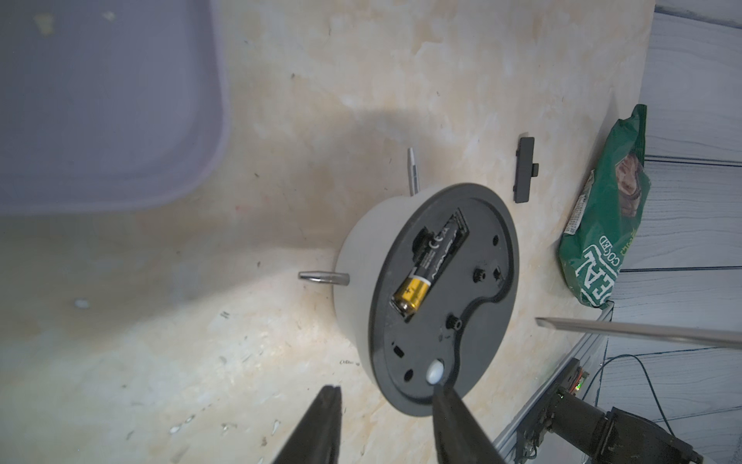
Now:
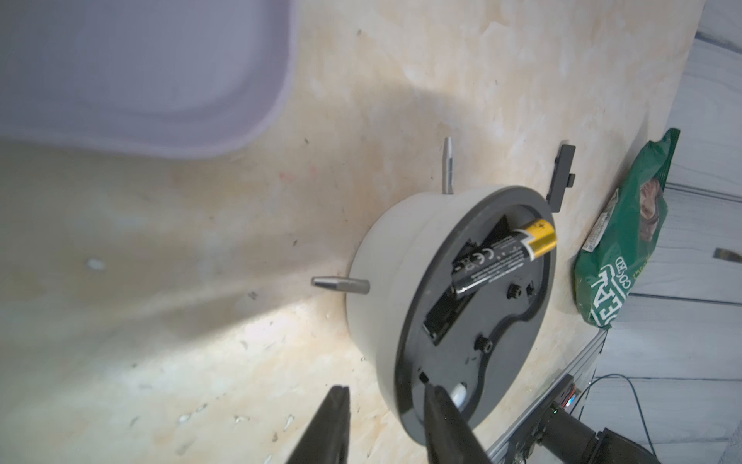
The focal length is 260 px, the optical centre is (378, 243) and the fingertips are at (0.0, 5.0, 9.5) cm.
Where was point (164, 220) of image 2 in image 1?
[136, 260]
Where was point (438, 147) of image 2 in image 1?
[390, 160]
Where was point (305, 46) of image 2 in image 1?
[244, 97]
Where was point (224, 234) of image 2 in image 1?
[192, 264]
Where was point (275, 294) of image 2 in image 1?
[246, 311]
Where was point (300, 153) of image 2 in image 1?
[251, 186]
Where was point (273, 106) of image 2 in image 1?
[215, 153]
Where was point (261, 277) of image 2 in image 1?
[230, 297]
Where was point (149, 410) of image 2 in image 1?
[142, 424]
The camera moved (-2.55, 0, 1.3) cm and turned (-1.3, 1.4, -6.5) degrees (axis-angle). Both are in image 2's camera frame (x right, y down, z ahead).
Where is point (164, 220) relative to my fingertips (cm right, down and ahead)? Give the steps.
Match in image 1: (136, 260)
Lens distortion: small
Corrected for the turn = (136, 260) rotated by (1.3, -1.4, 6.5) degrees = (124, 226)
Shift in x = 124 − 164 = -40 px
Pixels from centre = 124 − 378 = -254 px
Depth = (focal length × move right − pixels from centre × move ahead) / shift = (260 × (-2.55) − (-254) × 1.3) / (-40) = (-663 − (-330.2)) / (-40) = -332.8 / (-40) = 8.3 cm
Right of the camera = (x − centre x) × depth / focal length = (164 − 378) × 8.3 / 260 = -6.8 cm
Down from the camera = (y − centre y) × depth / focal length = (220 − 243) × 8.3 / 260 = -0.7 cm
Offset = (right, down, depth) − fingertips = (-6.8, -0.7, 8.3) − (0.0, 5.0, 9.5) = (-6.8, -5.7, -1.2) cm
Is that point where the fingertips would close? no
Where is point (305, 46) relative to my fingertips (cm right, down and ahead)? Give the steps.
Match in image 1: (244, 97)
Lens distortion: small
Corrected for the turn = (244, 97) rotated by (1.3, -1.4, 6.5) degrees = (252, 72)
Shift in x = 252 − 305 = -53 px
Pixels from centre = 252 − 378 = -126 px
Depth = (focal length × move right − pixels from centre × move ahead) / shift = (260 × (-2.55) − (-126) × 1.3) / (-53) = (-663 − (-163.8)) / (-53) = -499.2 / (-53) = 9.4 cm
Right of the camera ≈ -2.6 cm
Down from the camera ≈ -6.7 cm
Offset = (right, down, depth) − fingertips = (-2.6, -6.7, 9.4) − (0.0, 5.0, 9.5) = (-2.6, -11.7, -0.1) cm
Is that point where the fingertips would close? no
